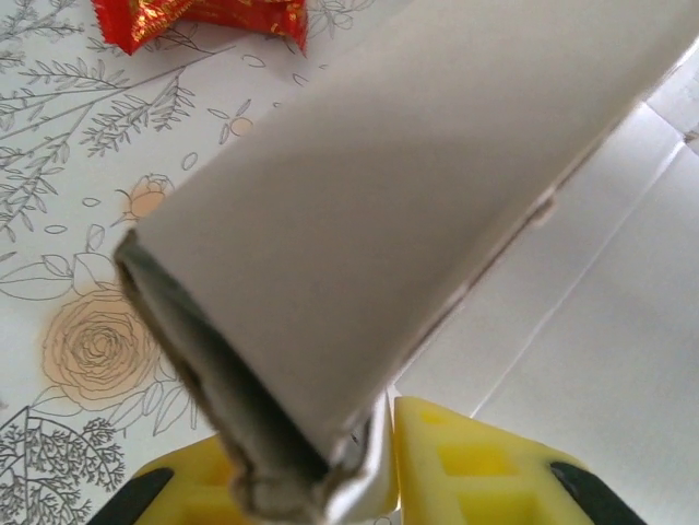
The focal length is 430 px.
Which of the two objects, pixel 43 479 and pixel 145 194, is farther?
pixel 145 194

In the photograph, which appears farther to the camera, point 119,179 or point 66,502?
point 119,179

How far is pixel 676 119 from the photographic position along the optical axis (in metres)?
0.203

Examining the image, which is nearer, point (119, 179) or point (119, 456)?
point (119, 456)

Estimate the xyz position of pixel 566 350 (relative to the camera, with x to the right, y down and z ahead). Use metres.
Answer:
(0.083, 0.034, 0.164)

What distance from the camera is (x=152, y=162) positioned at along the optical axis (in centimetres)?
16.9

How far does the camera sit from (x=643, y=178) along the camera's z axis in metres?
0.192

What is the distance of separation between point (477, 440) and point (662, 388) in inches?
5.42

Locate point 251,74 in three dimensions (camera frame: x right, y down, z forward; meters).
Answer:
(-0.044, -0.082, 0.185)

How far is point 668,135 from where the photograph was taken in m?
0.200

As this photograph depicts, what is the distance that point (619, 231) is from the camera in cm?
18.2

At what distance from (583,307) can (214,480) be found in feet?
0.516

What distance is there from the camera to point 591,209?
0.184 meters

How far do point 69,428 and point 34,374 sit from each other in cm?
2.2

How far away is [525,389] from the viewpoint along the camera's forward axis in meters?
0.158

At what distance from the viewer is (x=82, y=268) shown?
15.4 cm

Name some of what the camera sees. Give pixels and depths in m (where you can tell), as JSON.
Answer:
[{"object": "card", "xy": [382, 197]}, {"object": "red packet", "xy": [197, 16], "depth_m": 0.180}]

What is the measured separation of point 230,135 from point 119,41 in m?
0.049
